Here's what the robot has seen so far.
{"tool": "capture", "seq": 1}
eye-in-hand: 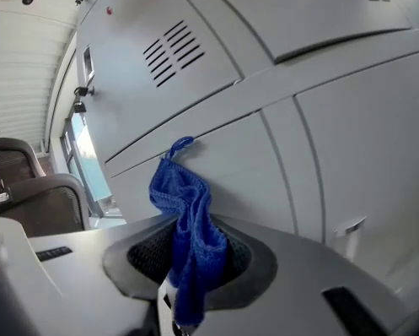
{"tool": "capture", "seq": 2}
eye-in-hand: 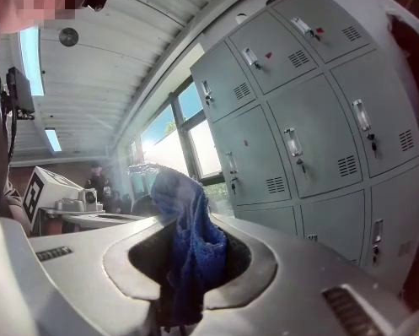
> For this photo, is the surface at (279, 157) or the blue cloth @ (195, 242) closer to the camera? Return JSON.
{"value": "blue cloth @ (195, 242)"}
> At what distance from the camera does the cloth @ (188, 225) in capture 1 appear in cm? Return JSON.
{"value_cm": 9.6}
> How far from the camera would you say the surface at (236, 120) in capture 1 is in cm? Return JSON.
{"value_cm": 10.5}
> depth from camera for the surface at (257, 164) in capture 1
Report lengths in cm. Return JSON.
{"value_cm": 11.2}
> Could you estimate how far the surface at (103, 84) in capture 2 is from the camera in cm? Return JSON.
{"value_cm": 139.5}
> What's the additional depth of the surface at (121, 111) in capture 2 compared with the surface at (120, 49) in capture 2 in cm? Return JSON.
{"value_cm": 136.3}
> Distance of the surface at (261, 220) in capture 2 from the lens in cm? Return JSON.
{"value_cm": 57.0}
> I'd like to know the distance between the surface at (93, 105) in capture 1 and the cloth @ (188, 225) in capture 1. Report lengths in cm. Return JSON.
{"value_cm": 25.6}
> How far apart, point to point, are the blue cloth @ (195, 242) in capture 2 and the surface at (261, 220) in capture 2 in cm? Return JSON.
{"value_cm": 58.5}
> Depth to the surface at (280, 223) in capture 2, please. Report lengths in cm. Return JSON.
{"value_cm": 51.7}
